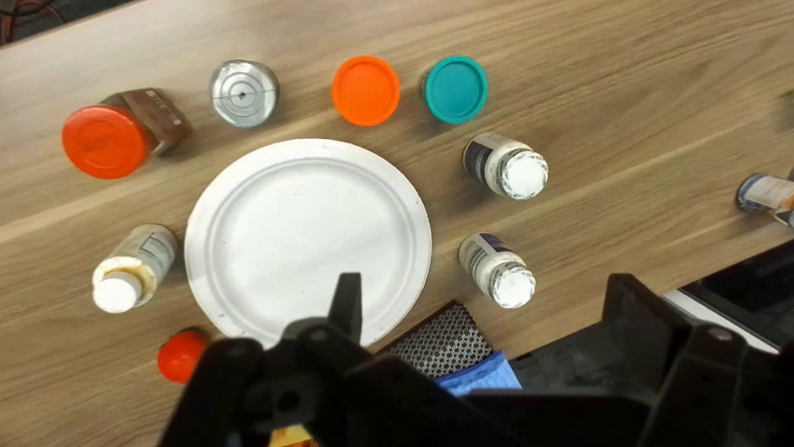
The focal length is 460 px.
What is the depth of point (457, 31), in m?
0.389
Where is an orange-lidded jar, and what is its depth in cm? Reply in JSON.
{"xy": [122, 129], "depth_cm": 26.9}
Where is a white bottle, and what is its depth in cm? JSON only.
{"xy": [131, 272], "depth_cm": 32.4}
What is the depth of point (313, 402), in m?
0.115
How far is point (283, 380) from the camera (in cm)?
11.0
